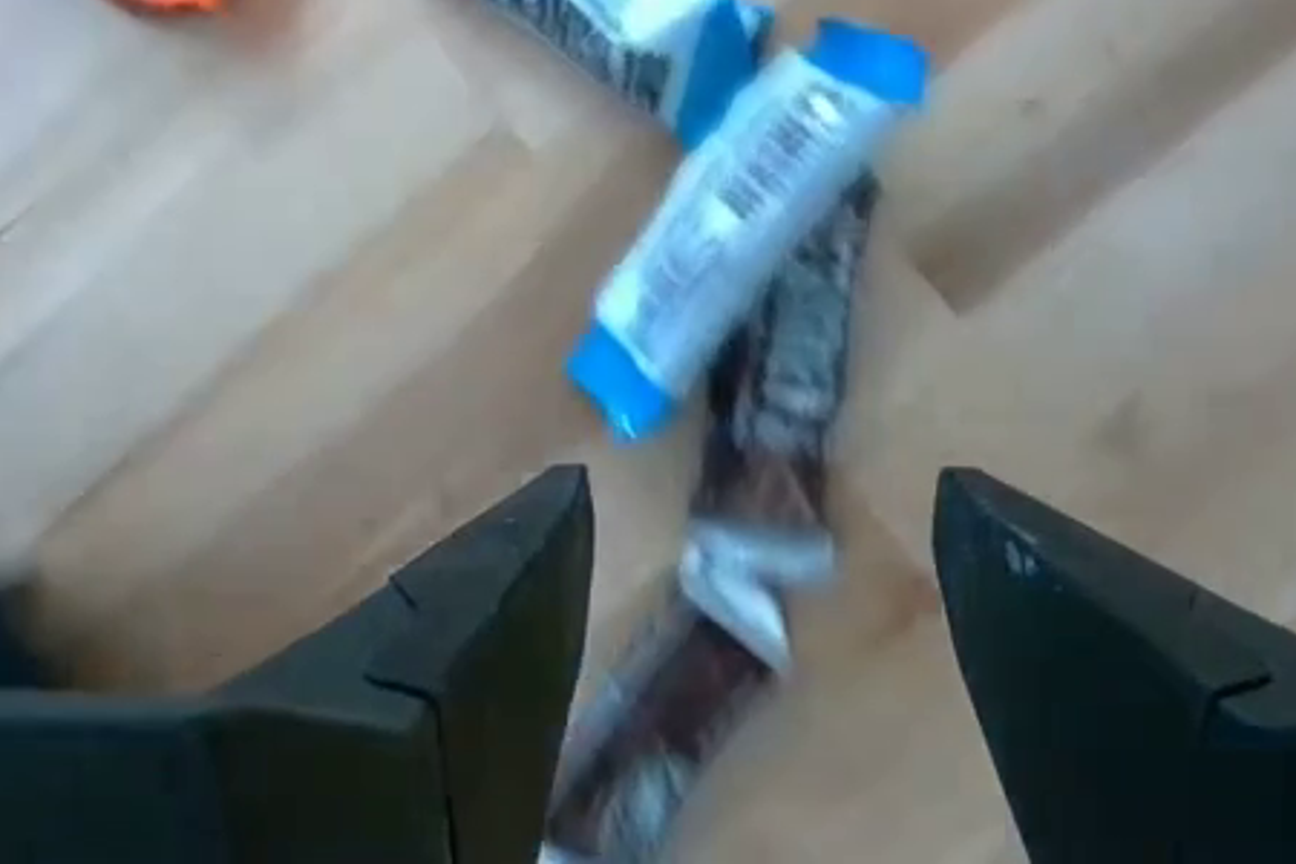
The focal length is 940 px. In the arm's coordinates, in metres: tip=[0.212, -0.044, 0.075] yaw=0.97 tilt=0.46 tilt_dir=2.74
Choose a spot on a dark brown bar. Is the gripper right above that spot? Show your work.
Dark brown bar: pixel (770, 419)
Spot straight below the gripper: (780, 485)
Offset right in the picture ≈ -0.002 m
Offset up in the picture ≈ 0.013 m
Picture right, in the arm's axes = (cos(yaw), sin(yaw)) = (cos(0.97), sin(0.97)) = (0.565, 0.825)
Picture up, in the arm's axes = (-sin(yaw), cos(yaw)) = (-0.825, 0.565)
Move = offset right × picture right + offset up × picture up = -0.002 × (0.565, 0.825) + 0.013 × (-0.825, 0.565) = (-0.012, 0.006) m
Target = tip + move = (0.212, -0.044) + (-0.012, 0.006) = (0.200, -0.038) m
Length of the move = √((-0.012)² + 0.006²) = 0.013 m
Lined up (within 0.02 m)? 0.013 < 0.02, so yes
